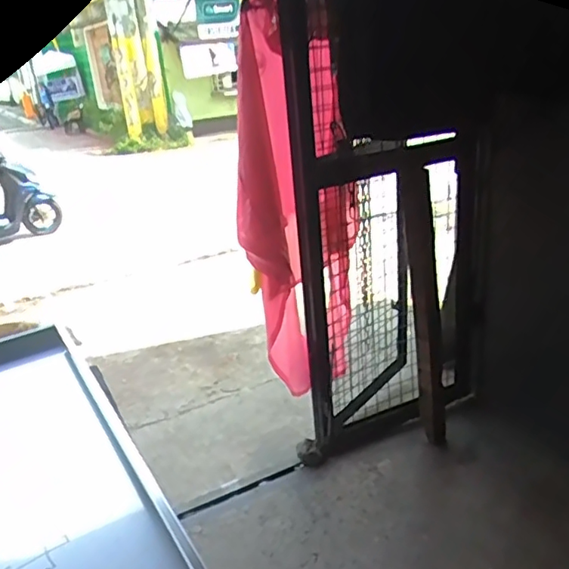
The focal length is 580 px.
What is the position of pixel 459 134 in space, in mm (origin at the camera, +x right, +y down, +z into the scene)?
(598, -513, 1958)

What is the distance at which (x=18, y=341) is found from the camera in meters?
1.327

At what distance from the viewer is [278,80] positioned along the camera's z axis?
5.590 feet

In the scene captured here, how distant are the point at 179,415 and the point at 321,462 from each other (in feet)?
2.928

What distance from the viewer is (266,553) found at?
5.731 ft

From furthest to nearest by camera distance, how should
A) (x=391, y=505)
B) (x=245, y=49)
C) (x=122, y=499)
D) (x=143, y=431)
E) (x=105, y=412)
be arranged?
(x=143, y=431)
(x=391, y=505)
(x=245, y=49)
(x=105, y=412)
(x=122, y=499)

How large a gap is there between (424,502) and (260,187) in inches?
44.35

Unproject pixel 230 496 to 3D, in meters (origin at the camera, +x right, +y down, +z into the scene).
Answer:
(-0.185, 0.733, 1.995)

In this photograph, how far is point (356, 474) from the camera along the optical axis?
79.82 inches

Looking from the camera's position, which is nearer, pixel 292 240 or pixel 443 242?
pixel 292 240

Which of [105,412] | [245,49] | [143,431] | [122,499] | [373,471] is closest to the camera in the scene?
[122,499]

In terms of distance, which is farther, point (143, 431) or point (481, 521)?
point (143, 431)

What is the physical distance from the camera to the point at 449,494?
186.8 cm

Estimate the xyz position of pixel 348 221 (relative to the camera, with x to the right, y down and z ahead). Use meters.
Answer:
(0.220, -0.215, 1.967)

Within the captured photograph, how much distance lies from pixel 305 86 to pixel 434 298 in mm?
862

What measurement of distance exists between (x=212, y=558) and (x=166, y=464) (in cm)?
56.5

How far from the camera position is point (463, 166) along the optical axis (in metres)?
2.214

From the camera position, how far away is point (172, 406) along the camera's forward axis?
2848 mm

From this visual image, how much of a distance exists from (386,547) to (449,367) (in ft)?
2.575

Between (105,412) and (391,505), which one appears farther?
(391,505)

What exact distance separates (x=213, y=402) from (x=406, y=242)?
1287mm

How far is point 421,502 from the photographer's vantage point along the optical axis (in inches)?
72.90

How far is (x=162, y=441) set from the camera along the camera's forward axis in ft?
7.690
